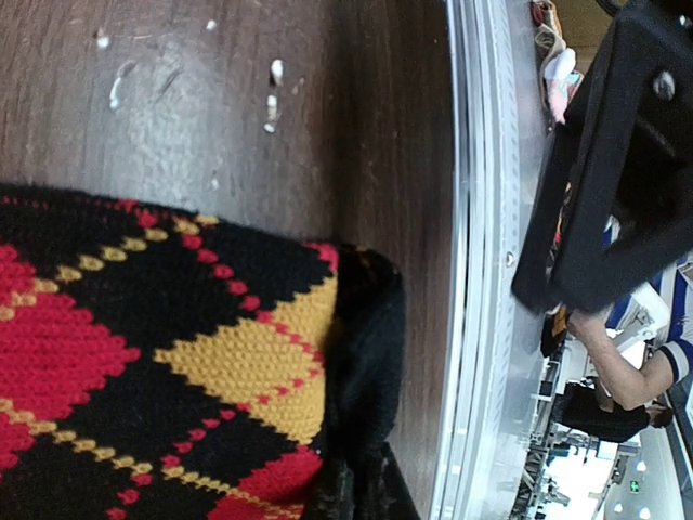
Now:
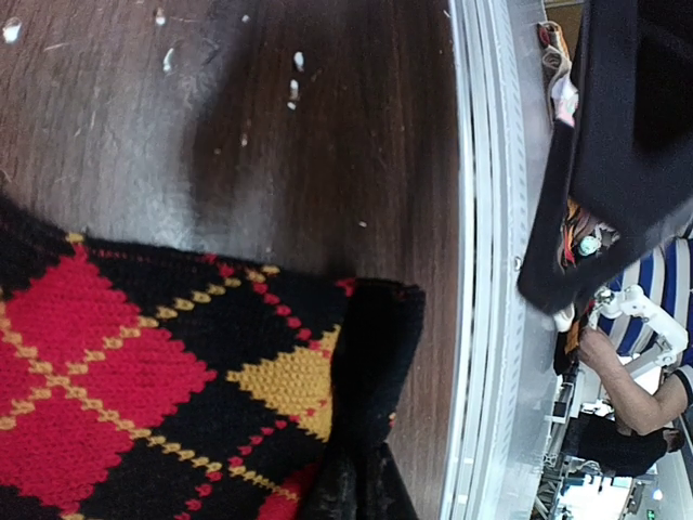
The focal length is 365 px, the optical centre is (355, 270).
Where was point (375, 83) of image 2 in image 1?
[365, 87]
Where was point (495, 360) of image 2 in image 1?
[485, 357]
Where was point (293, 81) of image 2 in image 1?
[271, 97]
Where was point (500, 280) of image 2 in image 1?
[492, 276]
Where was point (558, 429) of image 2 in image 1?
[544, 407]
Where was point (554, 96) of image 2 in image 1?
[547, 77]
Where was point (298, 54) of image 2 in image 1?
[276, 63]
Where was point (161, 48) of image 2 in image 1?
[106, 78]
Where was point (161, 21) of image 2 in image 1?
[104, 42]
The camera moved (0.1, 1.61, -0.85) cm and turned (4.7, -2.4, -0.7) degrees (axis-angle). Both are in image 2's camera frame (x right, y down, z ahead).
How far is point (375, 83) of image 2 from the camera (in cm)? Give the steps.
Same point in image 1: (365, 87)
Lens distortion: too large to triangulate
Depth by eye ≈ 10.7 cm
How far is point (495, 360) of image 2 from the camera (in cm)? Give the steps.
Same point in image 1: (485, 357)
Lens distortion: too large to triangulate
Depth by eye ≈ 21.6 cm
